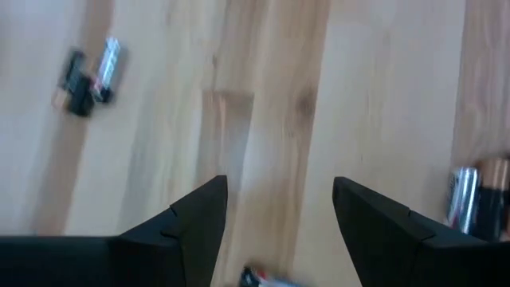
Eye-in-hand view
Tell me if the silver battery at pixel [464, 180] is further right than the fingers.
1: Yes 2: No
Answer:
1: Yes
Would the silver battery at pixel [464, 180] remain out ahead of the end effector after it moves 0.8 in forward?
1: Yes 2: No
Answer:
1: Yes
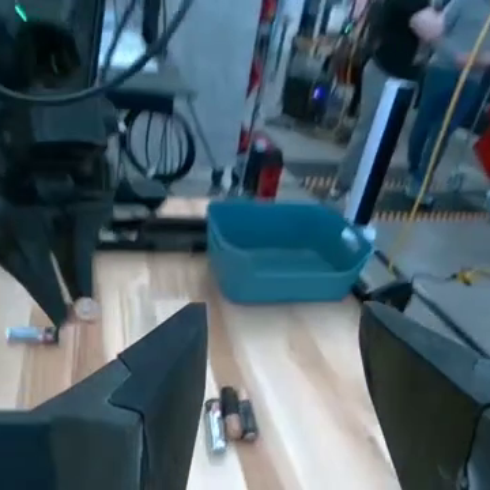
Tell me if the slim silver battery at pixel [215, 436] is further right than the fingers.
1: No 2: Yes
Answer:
1: No
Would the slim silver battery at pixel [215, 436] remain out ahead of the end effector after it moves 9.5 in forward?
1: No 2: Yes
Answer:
1: No
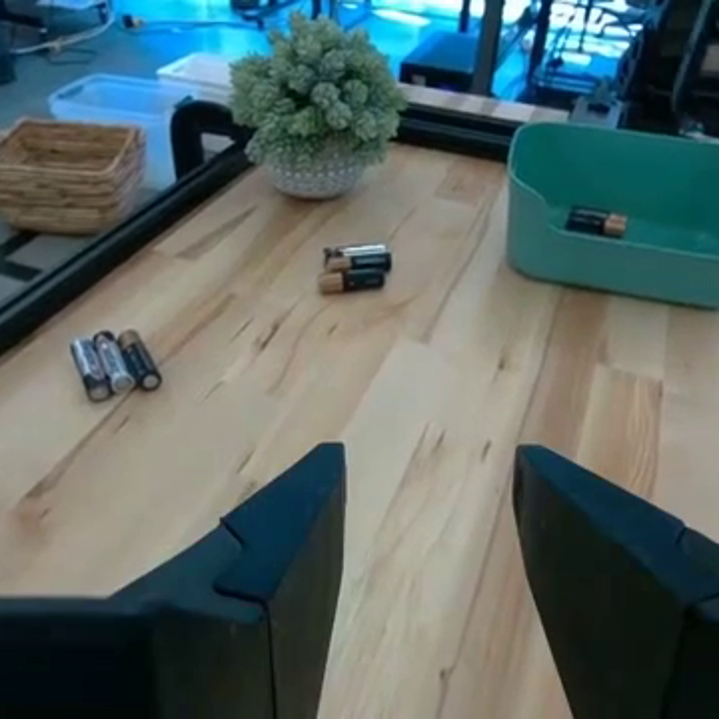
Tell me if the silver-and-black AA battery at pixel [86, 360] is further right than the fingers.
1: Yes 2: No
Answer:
2: No
